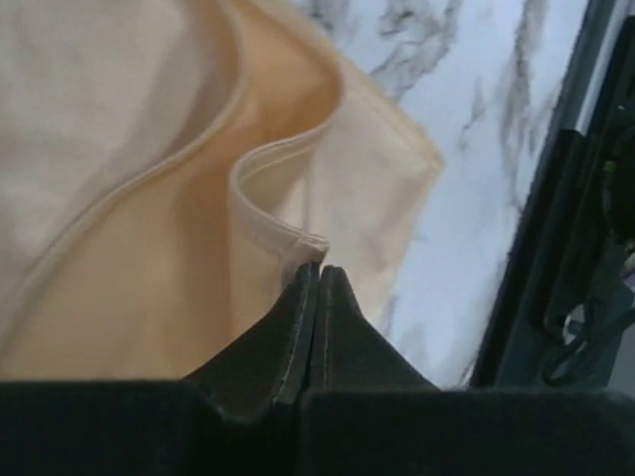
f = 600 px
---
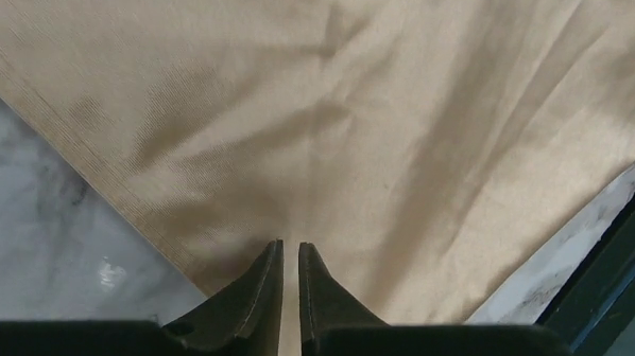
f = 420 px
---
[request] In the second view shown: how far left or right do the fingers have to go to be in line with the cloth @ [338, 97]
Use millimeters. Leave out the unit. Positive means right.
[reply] +17
